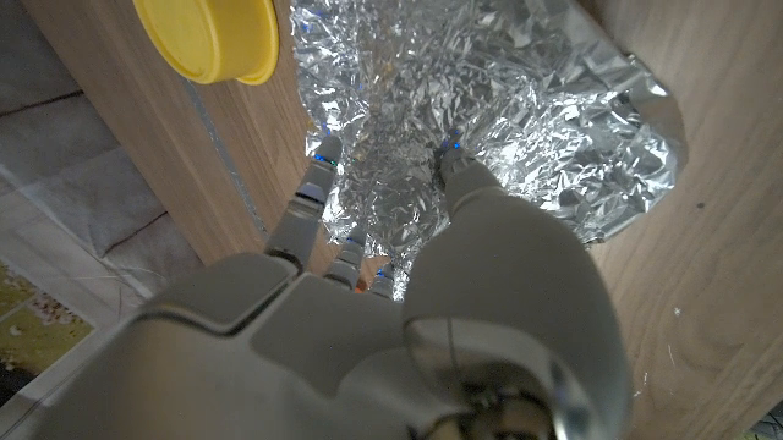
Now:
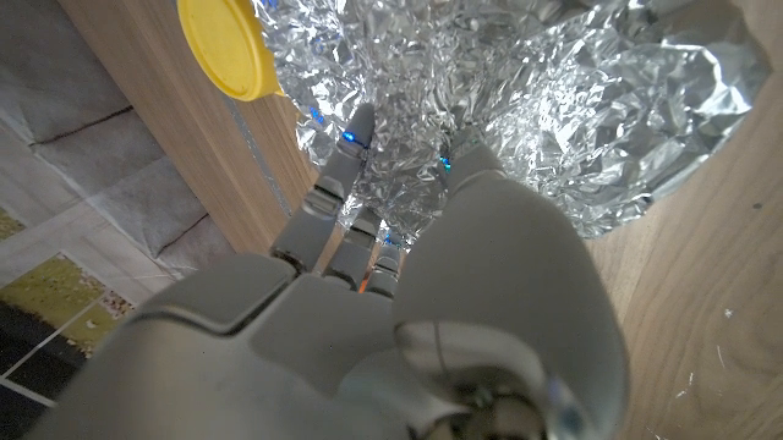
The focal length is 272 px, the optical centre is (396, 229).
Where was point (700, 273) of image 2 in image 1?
[652, 272]
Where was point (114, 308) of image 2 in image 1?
[46, 312]
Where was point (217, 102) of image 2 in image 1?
[177, 88]
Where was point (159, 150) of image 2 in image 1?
[113, 141]
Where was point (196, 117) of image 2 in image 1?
[154, 105]
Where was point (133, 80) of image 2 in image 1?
[84, 61]
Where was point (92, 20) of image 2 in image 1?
out of view
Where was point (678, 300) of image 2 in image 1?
[633, 299]
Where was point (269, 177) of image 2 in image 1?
[233, 172]
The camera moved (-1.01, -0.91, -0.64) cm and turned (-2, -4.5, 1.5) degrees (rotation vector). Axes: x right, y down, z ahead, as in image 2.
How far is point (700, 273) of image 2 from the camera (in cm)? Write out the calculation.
In image 1: (652, 272)
Lens distortion: small
Corrected for the turn = (652, 272) rotated by (2, 4.5, -1.5) degrees = (695, 258)
Parallax in y = 258 - 273 = -15 px
Pixels from centre = 258 - 229 = 29 px
Depth = (focal length · move down - pixels from centre · move ahead) / parallax = (272 · (-0.91) - 29 · (-0.64)) / (-15) = (-247.52 - (-18.56)) / (-15) = -228.96 / (-15) = 15.3 cm
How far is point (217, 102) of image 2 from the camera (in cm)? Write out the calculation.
In image 1: (177, 88)
Lens distortion: small, but non-square pixels can throw off triangulation
Estimated depth ≈ 29.6 cm
